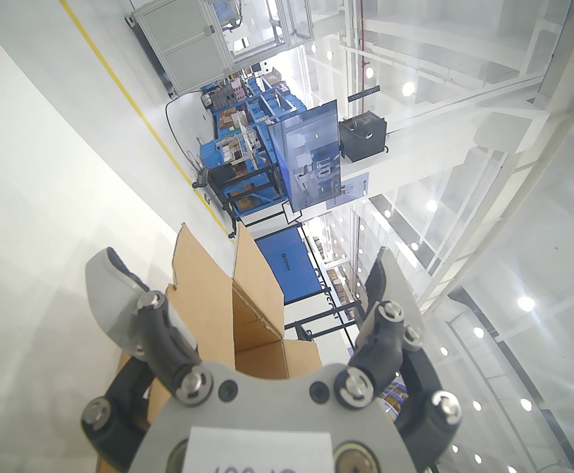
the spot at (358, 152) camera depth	3514 millimetres
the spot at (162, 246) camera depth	435 millimetres
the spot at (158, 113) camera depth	2201 millimetres
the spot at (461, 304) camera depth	4984 millimetres
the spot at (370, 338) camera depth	75 millimetres
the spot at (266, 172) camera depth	2951 millimetres
